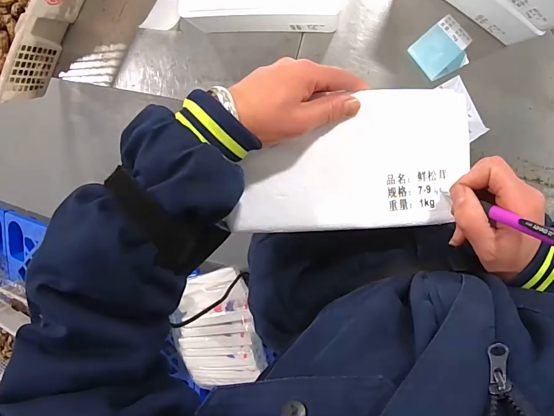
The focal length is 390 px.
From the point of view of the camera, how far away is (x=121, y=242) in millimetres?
227

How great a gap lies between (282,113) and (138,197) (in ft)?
0.39

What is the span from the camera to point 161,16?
572 mm

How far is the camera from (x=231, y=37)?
56.8 centimetres

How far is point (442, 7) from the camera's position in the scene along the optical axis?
52.4 cm

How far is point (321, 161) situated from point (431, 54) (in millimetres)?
353

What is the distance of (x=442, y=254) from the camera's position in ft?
1.16

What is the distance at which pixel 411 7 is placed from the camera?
534 mm

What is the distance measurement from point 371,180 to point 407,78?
0.33 metres

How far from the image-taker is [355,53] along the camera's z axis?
1.860 ft

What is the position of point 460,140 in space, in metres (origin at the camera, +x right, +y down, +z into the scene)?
(0.160, -0.059, 0.305)

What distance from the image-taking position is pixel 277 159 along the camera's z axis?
1.069 ft

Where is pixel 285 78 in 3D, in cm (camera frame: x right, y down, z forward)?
(0.5, -9.5, 27.4)

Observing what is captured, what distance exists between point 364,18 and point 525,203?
0.44 metres

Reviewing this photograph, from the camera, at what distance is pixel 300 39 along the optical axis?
1.890 ft

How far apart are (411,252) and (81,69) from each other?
648 mm

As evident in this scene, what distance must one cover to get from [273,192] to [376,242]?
0.12 m

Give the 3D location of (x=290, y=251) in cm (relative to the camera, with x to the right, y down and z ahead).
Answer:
(1.5, 4.8, 42.4)
